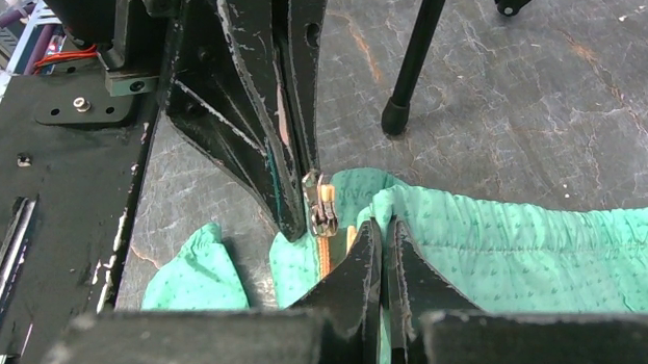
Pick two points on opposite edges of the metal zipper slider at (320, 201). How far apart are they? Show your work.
Physical size ≈ 2.7 cm
Opposite edges: (315, 170), (326, 237)
Apparent size = sqrt((326 - 315)^2 + (237 - 170)^2) = 68 px
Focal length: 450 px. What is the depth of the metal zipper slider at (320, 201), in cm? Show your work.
Depth = focal length * physical size / apparent size = 450 * 2.7 / 68 = 17.9 cm
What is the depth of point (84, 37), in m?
0.342
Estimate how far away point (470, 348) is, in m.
0.033
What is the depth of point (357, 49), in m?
0.367
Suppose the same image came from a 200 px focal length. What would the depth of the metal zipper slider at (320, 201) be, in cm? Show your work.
Depth = focal length * physical size / apparent size = 200 * 2.7 / 68 = 7.9 cm
